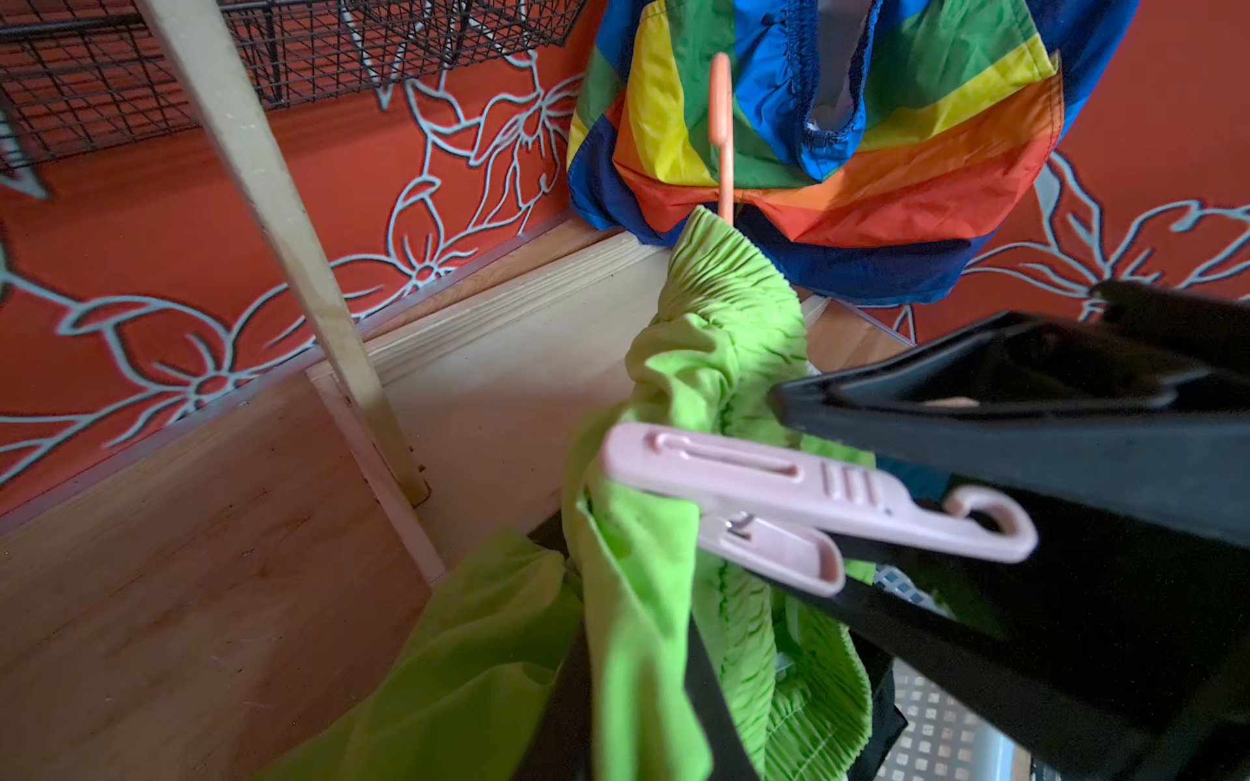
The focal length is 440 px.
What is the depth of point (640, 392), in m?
0.129
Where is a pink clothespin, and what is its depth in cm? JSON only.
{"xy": [770, 497], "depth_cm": 9.4}
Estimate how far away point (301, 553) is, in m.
0.345
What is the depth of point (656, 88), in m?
0.423
